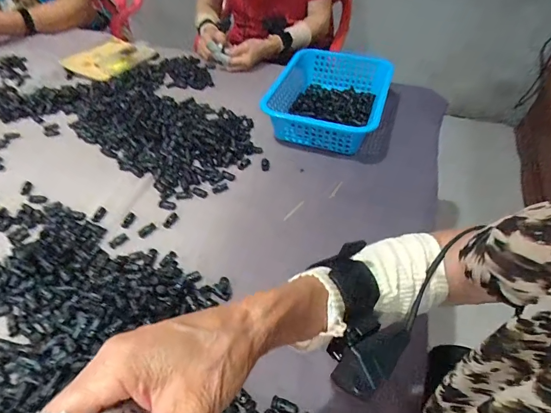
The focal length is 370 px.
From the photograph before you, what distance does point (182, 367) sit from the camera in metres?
0.177

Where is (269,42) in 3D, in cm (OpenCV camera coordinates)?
(-1.6, -42.9, 97.2)

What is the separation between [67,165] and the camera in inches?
27.44

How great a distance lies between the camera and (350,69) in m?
0.849

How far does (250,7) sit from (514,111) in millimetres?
1368

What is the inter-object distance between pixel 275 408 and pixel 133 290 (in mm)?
221

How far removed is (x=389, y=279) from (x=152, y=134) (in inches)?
22.57

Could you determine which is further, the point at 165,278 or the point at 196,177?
the point at 196,177

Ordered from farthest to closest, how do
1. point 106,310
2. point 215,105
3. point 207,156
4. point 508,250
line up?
1. point 215,105
2. point 207,156
3. point 106,310
4. point 508,250

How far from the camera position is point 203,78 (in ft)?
2.947

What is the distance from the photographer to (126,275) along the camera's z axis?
0.494 m

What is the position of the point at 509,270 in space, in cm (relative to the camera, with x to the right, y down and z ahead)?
(16.4, 4.5, 26.1)

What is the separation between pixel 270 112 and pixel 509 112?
153.0 cm

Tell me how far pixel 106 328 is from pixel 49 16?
969 millimetres

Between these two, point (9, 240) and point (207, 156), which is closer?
point (9, 240)

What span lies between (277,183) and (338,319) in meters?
0.441

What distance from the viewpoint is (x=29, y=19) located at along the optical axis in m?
1.004

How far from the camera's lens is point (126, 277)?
49.2cm

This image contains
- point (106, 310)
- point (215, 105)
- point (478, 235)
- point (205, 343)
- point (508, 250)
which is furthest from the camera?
point (215, 105)

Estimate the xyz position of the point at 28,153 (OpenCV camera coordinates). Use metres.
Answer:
(-0.476, -0.101, 0.717)

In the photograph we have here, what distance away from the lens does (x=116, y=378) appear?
6.65 inches

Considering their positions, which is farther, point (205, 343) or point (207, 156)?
point (207, 156)

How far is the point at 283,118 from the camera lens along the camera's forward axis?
2.270 ft
